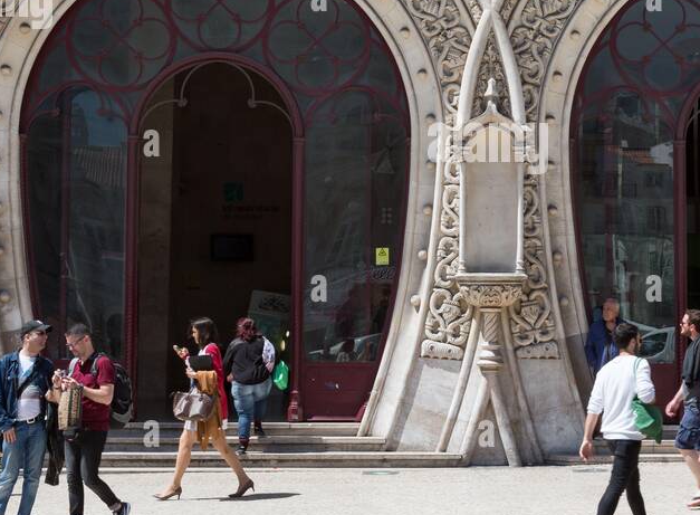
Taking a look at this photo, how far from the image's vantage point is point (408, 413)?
653 inches

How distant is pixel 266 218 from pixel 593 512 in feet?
42.9

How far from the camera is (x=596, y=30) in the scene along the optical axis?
55.3 ft

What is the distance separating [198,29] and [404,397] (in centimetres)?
468

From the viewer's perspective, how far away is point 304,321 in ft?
56.7

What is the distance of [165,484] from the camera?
1534 cm

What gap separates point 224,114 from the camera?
25.2 metres

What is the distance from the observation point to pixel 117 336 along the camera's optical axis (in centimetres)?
1742

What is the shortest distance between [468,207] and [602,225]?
165 centimetres

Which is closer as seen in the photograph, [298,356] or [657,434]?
[657,434]

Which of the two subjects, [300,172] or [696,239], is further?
[696,239]

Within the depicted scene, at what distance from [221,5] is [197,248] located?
8.07 metres

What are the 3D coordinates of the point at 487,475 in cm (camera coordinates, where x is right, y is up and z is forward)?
(136, -216, 1548)

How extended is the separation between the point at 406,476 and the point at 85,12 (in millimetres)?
6290

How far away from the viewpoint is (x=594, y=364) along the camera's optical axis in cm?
1599

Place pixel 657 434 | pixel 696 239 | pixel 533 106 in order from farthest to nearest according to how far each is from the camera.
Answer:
pixel 696 239 > pixel 533 106 > pixel 657 434

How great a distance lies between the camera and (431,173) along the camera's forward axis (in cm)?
1686

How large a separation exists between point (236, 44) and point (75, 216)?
2.58 m

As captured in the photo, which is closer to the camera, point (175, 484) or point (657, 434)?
point (657, 434)

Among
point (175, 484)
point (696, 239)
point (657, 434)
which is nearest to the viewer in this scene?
point (657, 434)

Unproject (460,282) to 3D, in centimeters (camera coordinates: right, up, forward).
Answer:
(115, -26, 1625)

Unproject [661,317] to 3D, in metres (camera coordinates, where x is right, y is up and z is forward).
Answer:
(3.44, -0.67, 17.07)

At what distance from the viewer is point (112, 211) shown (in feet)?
57.1
